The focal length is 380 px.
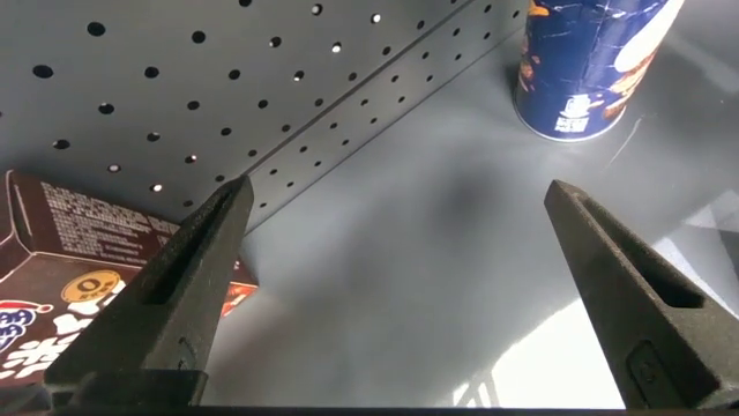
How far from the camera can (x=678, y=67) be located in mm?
236

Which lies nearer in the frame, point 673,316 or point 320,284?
point 673,316

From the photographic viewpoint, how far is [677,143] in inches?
8.73

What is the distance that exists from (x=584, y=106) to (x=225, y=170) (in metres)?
0.21

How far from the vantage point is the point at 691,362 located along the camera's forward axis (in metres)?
0.07

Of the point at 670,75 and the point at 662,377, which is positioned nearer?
the point at 662,377

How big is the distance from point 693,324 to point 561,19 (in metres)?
0.14

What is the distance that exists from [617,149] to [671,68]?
66 mm

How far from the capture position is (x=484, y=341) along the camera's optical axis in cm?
21.1

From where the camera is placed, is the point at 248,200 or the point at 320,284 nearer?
the point at 248,200

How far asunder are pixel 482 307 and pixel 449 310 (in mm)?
18

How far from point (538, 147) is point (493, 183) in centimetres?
3.7

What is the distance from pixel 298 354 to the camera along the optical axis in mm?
236

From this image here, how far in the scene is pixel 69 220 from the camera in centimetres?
16.1

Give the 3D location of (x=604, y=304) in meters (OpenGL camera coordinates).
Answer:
(0.057, -0.023, -0.091)

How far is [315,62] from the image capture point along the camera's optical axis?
20.0 cm

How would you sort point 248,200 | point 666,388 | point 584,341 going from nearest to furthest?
point 666,388 < point 248,200 < point 584,341

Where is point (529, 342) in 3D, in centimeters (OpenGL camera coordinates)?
(8.9, -7.2, -20.7)

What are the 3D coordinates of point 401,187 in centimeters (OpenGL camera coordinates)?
(2.3, 1.5, -25.4)

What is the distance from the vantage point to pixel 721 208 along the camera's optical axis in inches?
8.10

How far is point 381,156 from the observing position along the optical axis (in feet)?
0.88

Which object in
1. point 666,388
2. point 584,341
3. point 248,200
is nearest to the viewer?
point 666,388

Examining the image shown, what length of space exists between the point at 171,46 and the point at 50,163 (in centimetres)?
7.4
